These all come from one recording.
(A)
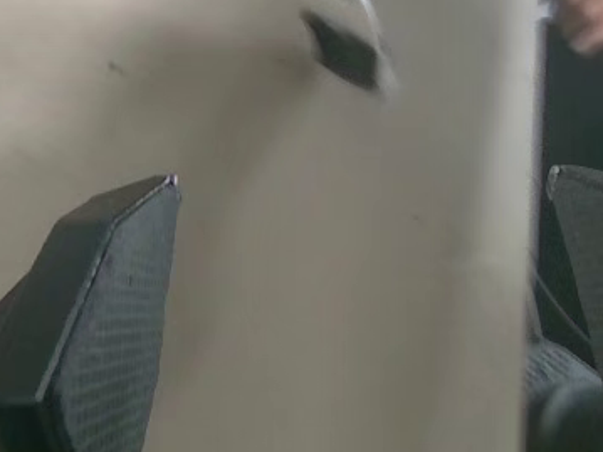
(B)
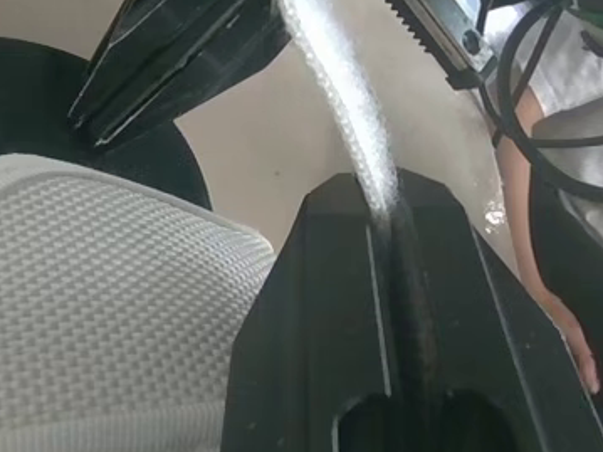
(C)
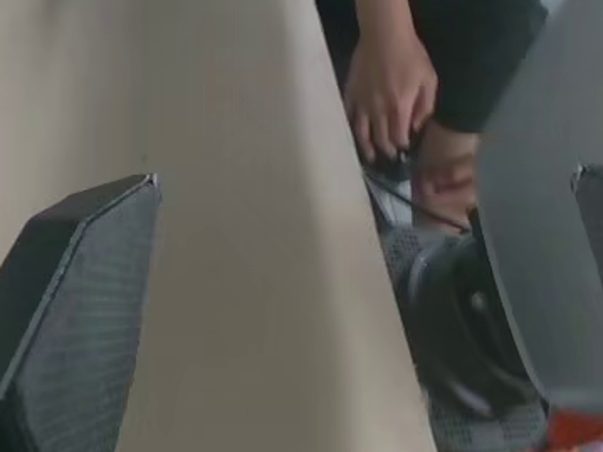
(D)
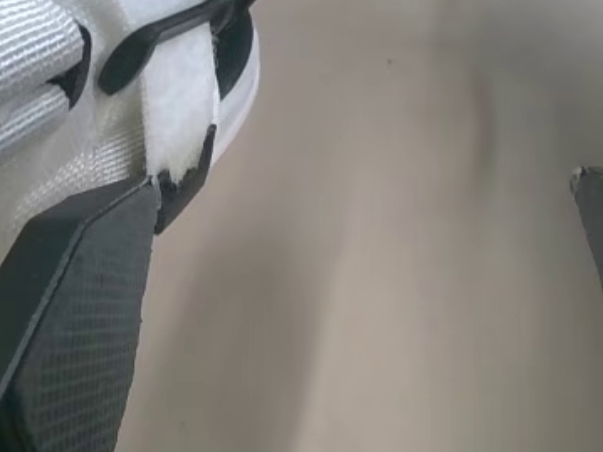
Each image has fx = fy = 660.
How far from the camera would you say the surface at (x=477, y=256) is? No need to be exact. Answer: 17 centimeters
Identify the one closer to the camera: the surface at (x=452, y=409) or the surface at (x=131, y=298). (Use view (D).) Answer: the surface at (x=131, y=298)
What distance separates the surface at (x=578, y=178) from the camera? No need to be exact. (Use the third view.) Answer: 11 centimeters
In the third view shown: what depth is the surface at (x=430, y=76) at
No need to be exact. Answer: 72 centimeters
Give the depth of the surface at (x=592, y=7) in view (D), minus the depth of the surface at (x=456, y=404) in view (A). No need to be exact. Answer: 12 centimeters
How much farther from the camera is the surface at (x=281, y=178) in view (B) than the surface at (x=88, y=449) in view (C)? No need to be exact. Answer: 14 centimeters
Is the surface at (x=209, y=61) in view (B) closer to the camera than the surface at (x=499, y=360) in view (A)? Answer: yes
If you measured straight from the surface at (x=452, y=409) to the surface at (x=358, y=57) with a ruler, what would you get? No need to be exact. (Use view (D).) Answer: 12 centimeters
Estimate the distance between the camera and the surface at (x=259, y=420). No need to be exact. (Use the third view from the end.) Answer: 6 centimeters
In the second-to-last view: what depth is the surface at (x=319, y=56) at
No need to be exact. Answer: 26 centimeters
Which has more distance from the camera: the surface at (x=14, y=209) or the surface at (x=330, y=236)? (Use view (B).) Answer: the surface at (x=14, y=209)
